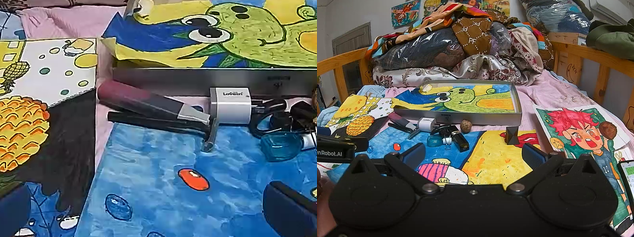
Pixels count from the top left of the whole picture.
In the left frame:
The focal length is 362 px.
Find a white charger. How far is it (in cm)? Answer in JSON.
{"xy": [231, 103], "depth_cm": 33.4}
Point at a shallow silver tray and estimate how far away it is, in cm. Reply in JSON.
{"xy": [267, 80], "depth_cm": 35.4}
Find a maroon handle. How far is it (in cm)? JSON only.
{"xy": [142, 106], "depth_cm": 34.0}
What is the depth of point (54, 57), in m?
0.42
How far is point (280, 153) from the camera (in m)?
0.30
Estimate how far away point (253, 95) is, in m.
0.37
